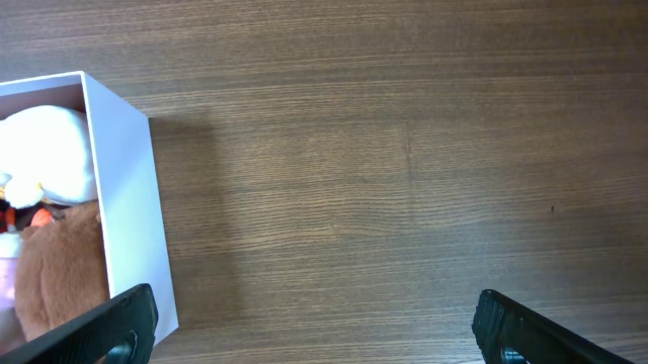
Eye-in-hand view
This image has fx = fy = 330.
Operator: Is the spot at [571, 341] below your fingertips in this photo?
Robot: yes
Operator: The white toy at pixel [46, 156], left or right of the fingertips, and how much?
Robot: 0.187 meters left
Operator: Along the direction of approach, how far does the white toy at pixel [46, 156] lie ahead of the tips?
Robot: 0.134 meters
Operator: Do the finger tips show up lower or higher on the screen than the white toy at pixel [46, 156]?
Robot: lower
